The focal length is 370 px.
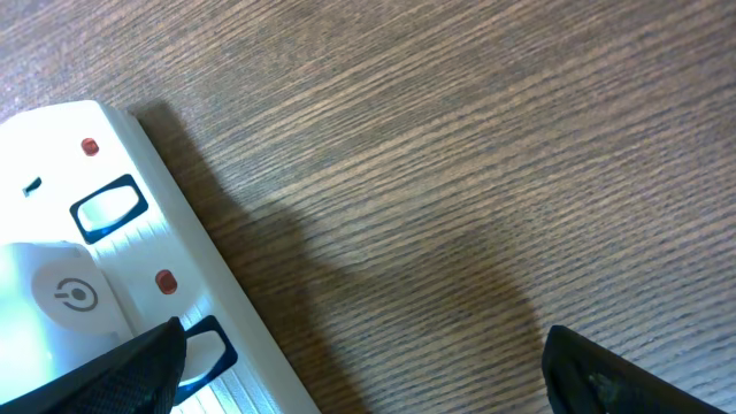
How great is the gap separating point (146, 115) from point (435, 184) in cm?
11.2

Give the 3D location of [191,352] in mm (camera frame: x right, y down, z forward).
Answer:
(-48, 40, 102)

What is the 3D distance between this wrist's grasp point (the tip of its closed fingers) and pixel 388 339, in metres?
0.019

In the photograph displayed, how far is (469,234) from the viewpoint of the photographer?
0.358 feet

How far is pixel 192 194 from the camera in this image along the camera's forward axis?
13.3 centimetres

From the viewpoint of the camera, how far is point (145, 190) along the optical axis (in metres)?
0.117

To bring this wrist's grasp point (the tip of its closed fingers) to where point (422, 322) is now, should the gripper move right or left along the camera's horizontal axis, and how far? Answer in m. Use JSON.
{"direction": "right", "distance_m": 0.017}

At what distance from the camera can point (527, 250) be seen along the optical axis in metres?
0.105

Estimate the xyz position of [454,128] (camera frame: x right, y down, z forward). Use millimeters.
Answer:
(27, -24, 113)

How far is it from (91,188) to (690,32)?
181mm

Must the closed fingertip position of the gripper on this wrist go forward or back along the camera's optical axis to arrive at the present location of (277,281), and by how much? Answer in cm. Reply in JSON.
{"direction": "forward", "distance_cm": 2.7}

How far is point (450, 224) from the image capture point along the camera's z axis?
11.1 cm

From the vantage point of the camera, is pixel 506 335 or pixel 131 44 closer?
pixel 506 335

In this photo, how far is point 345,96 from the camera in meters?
0.123

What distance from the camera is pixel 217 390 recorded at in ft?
0.327

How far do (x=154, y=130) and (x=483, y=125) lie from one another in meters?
0.119

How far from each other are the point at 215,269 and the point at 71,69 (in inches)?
4.47

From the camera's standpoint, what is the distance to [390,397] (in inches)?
4.30

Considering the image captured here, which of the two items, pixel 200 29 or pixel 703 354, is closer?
pixel 703 354

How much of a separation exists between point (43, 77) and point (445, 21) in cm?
16.8

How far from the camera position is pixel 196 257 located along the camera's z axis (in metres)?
0.113

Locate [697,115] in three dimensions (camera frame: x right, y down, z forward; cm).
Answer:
(8.9, -2.4, 9.8)

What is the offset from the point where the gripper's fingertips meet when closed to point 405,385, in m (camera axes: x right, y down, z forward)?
(0.012, 0.018, 0.014)

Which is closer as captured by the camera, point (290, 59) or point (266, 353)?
point (266, 353)

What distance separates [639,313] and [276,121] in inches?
4.78
